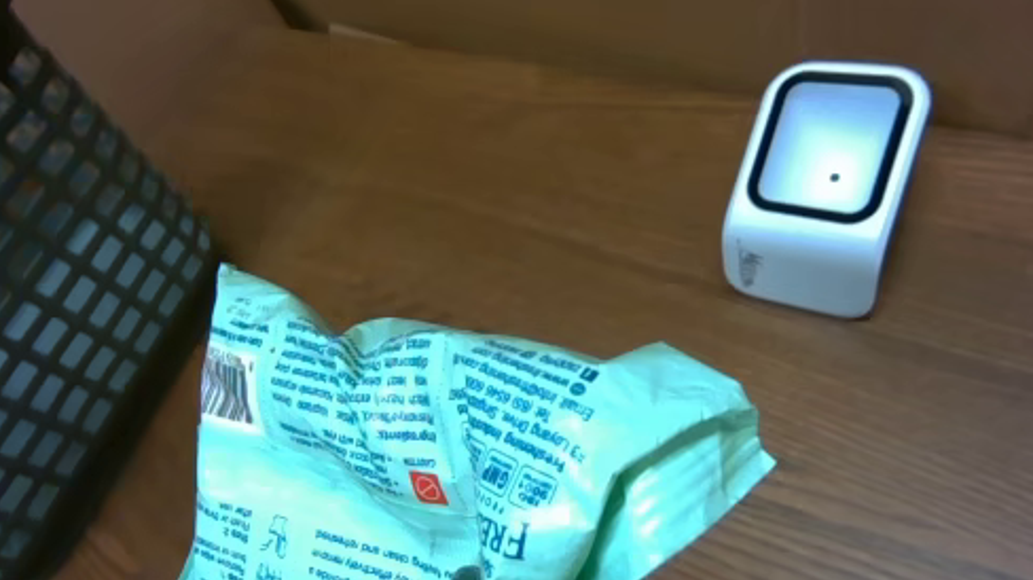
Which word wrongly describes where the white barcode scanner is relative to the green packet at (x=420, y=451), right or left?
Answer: Left
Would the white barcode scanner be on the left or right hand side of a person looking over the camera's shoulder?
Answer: Right
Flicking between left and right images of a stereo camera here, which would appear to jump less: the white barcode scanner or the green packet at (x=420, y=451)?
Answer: The white barcode scanner
